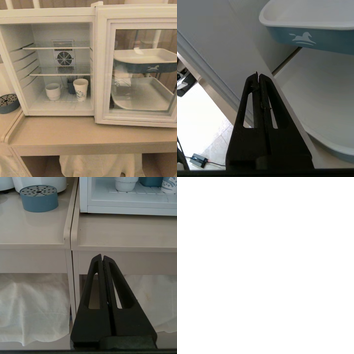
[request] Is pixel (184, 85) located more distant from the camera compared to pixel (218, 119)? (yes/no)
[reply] Yes.
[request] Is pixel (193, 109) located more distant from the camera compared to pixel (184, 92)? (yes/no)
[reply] No.
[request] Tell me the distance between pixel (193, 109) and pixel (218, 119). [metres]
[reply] 0.73
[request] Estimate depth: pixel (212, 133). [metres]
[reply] 1.96
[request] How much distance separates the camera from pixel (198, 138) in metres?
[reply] 2.02
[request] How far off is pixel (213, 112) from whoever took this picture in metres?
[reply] 2.21
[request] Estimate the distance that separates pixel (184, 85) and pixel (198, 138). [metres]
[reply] 1.53
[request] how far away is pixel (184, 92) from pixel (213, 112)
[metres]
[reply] 1.33
